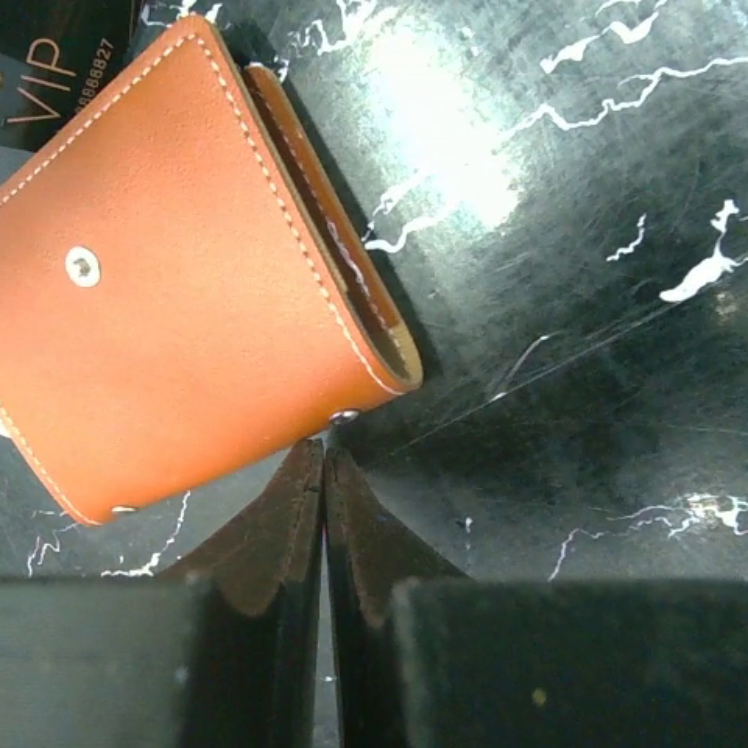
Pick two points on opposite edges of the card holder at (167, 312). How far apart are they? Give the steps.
Real span ~ 7.8 cm
Opposite edges: (68, 126), (245, 463)
Span in the image = sqrt((245 - 68)**2 + (463 - 126)**2) = 381 px
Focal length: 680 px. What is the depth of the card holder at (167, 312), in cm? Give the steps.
Depth = focal length * real span / span in the image = 680 * 7.8 / 381 = 13.9 cm
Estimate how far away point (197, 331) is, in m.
0.14
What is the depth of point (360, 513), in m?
0.10
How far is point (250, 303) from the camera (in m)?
0.13
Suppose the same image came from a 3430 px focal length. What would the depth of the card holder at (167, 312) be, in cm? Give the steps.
Depth = focal length * real span / span in the image = 3430 * 7.8 / 381 = 70.2 cm
